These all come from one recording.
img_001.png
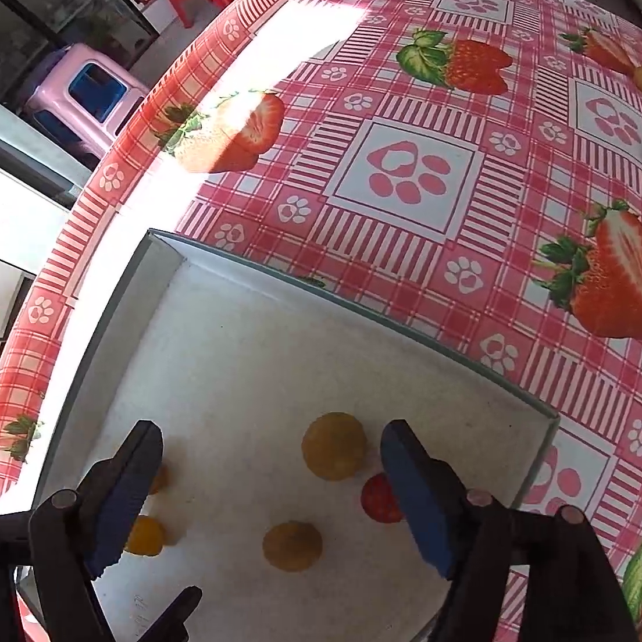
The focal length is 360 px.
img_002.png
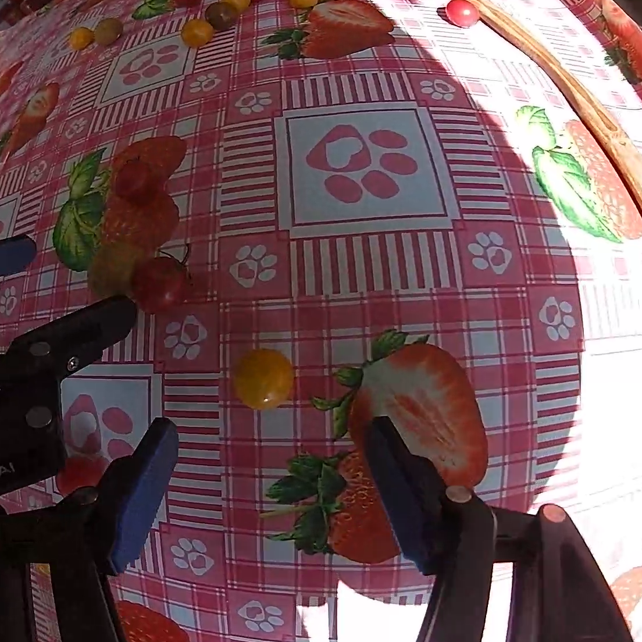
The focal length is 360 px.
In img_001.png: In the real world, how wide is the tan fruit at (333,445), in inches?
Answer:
1.1
